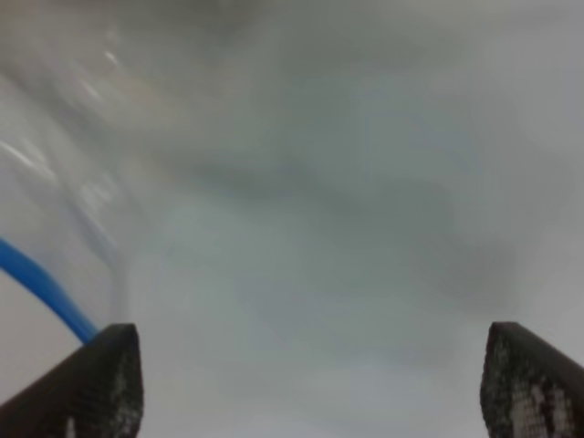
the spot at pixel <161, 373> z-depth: 18.1 centimetres
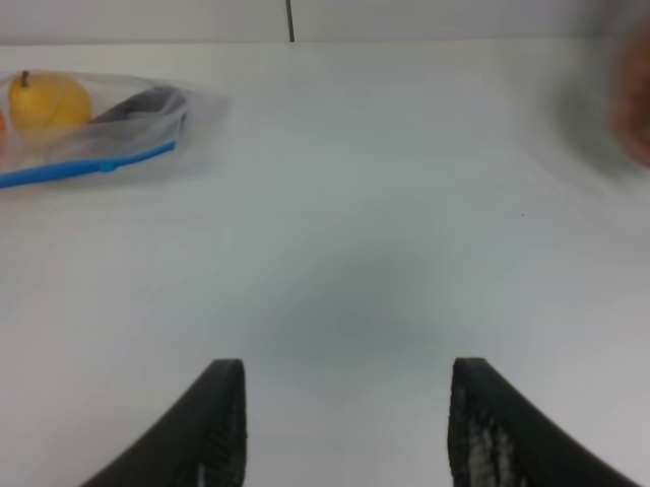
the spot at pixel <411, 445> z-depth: 36.7 centimetres
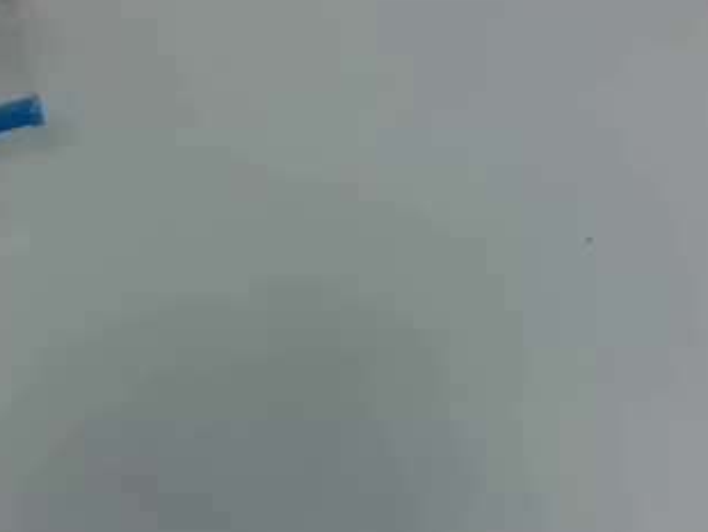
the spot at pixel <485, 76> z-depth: 57.2 centimetres
